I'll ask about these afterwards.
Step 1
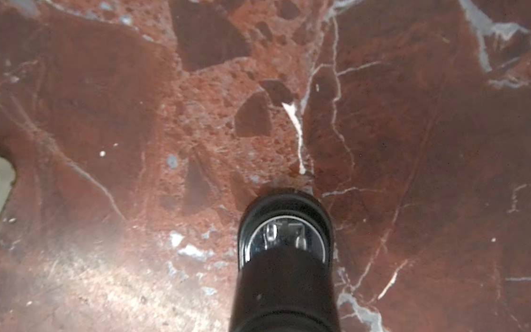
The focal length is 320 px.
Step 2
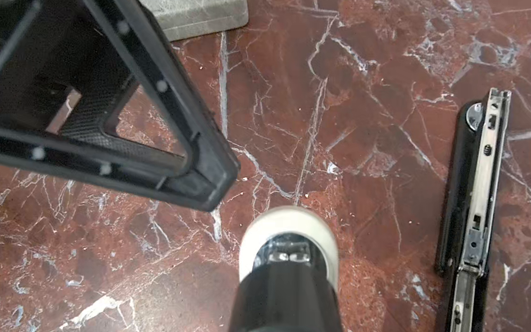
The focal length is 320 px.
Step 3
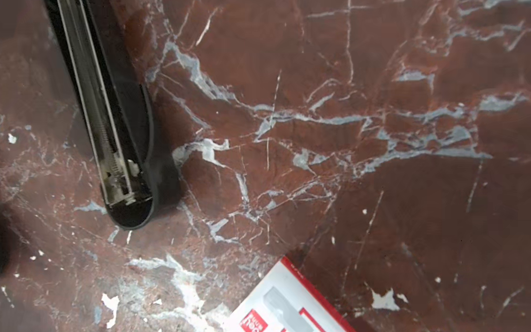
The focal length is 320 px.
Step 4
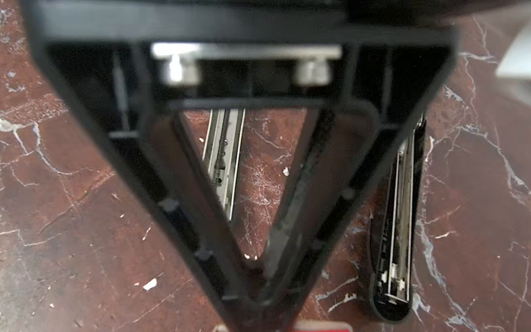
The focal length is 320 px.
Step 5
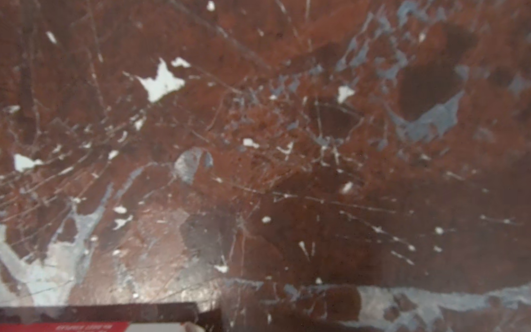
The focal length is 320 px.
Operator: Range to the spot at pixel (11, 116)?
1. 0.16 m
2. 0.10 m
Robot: 2
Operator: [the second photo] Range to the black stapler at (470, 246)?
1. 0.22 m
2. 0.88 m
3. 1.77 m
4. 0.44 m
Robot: 1
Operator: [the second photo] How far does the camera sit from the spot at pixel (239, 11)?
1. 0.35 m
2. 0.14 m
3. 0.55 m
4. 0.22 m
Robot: 1
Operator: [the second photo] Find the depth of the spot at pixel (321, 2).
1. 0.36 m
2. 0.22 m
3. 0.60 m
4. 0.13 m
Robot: 1
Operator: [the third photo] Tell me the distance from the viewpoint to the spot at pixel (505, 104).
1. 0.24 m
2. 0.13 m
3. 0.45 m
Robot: 2
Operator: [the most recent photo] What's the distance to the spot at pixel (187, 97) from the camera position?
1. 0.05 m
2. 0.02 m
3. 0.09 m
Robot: 3
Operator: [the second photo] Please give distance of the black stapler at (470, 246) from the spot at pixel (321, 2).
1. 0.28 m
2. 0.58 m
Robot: 1
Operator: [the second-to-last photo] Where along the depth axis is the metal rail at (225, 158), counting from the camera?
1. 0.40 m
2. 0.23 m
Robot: 2
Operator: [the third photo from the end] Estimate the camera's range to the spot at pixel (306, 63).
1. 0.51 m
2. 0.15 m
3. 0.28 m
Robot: 2
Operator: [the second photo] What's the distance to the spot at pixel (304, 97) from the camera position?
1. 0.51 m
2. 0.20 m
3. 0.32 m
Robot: 3
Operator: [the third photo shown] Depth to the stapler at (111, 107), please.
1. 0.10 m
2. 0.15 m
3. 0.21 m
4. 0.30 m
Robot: 2
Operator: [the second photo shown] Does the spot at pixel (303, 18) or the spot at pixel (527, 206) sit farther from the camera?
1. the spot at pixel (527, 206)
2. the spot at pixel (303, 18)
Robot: 2
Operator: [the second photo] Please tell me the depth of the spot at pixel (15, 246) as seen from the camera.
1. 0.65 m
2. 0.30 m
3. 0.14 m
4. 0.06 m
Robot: 2
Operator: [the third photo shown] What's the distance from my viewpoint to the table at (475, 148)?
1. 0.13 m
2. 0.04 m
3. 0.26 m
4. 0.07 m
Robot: 1
